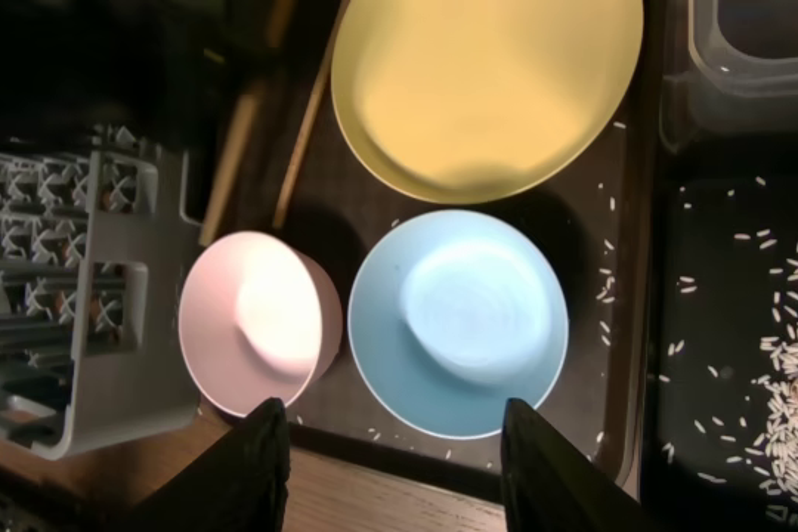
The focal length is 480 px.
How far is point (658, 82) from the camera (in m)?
0.250
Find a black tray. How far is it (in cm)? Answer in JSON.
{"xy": [720, 318], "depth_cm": 24.1}
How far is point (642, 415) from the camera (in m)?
0.247
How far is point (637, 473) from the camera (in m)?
0.246
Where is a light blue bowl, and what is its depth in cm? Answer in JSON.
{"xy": [457, 318], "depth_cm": 29.4}
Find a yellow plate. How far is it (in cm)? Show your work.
Pixel: (479, 83)
Edges: (334, 101), (619, 101)
Size in pixels = 619 - 334 = 285 px
Actual size ≈ 17.3 cm
Depth = focal length * actual size / size in pixels = 480 * 17.3 / 285 = 29.1 cm
